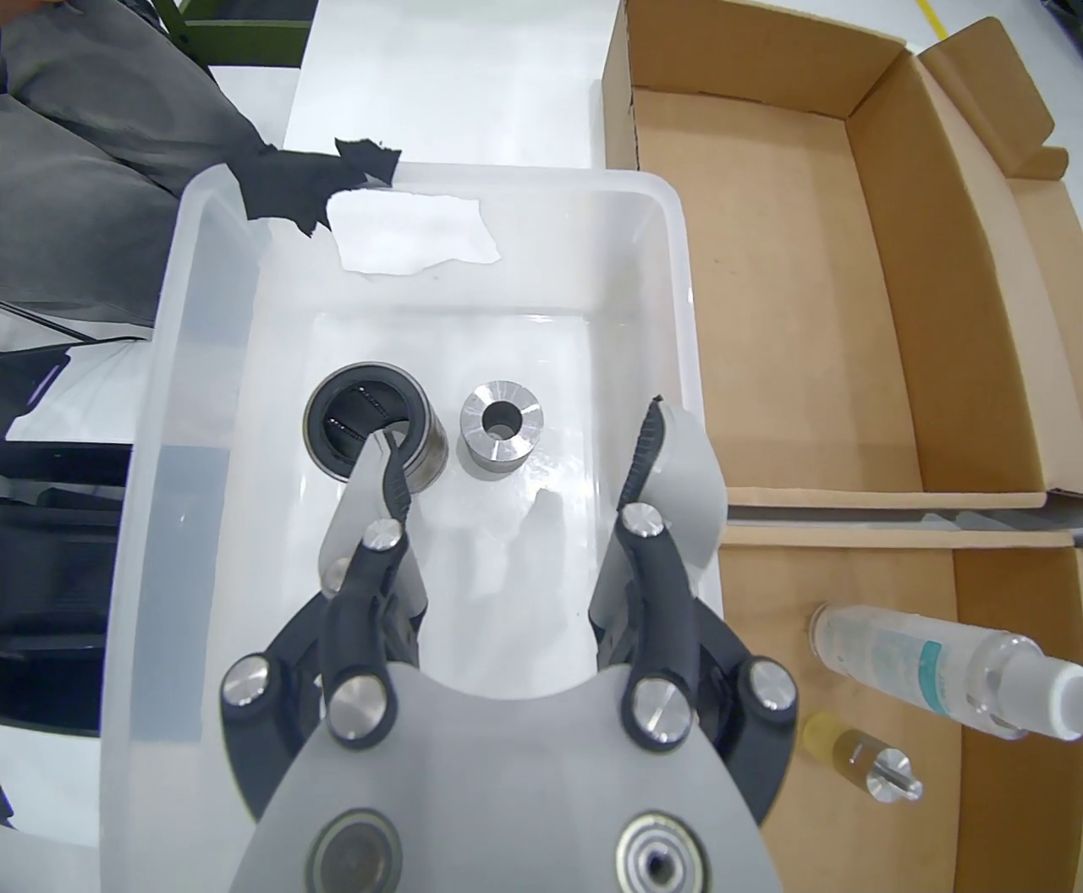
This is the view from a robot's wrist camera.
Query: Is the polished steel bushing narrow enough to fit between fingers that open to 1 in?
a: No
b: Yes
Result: a
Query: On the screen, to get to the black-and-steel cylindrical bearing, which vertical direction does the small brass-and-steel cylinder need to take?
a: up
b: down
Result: a
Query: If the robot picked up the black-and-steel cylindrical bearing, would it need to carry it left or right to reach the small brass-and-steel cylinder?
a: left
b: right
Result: b
